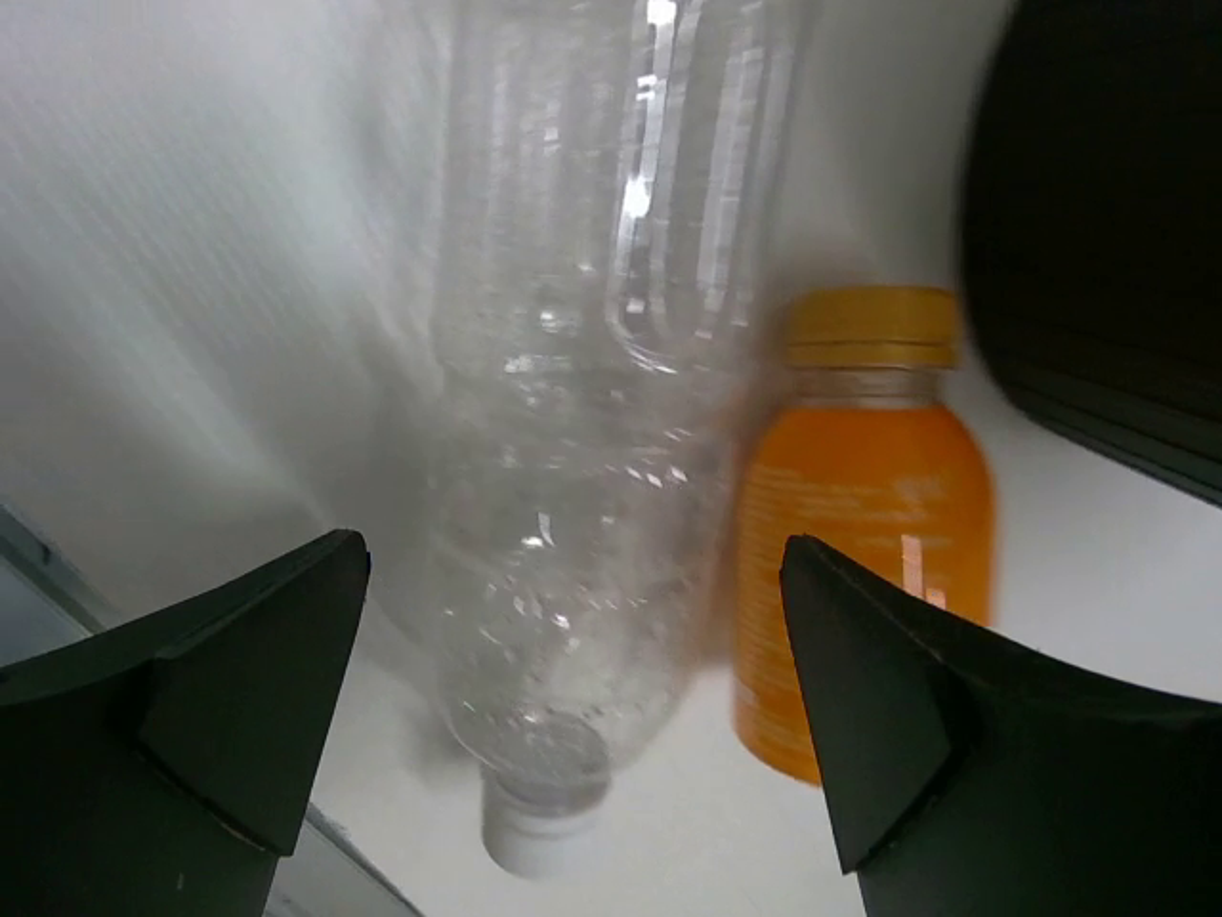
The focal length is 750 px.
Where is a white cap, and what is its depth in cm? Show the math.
Pixel: (537, 841)
Edges: (484, 818), (597, 845)
Size in the image = √((597 - 484)² + (845 - 818)²) = 116 px
Actual size ≈ 2.9 cm
Distance from the camera = focal length · actual size / size in the image = 750 · 2.9 / 116 = 18.8 cm
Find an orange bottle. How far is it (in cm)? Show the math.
Pixel: (867, 467)
Edges: (740, 532), (992, 537)
Size in the image = √((992 - 740)² + (537 - 532)²) = 252 px
Actual size ≈ 5.7 cm
Distance from the camera = focal length · actual size / size in the image = 750 · 5.7 / 252 = 17.0 cm
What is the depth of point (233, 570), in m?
0.169
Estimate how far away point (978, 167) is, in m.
0.200
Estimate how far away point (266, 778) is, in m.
0.109
